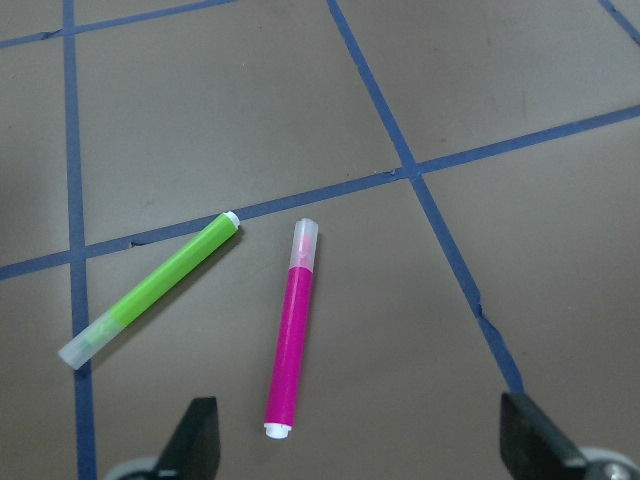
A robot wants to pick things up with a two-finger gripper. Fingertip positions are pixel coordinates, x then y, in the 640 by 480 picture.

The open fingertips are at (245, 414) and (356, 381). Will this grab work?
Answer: No

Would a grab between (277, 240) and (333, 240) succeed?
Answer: No

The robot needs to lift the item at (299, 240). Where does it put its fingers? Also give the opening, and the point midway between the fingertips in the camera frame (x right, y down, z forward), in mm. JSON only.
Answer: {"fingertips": [[264, 316], [325, 321]], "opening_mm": 38, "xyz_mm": [-17, 48, 285]}

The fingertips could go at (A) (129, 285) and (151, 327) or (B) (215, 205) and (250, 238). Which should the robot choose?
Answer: A

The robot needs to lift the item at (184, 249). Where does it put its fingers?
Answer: [[144, 271], [177, 306]]

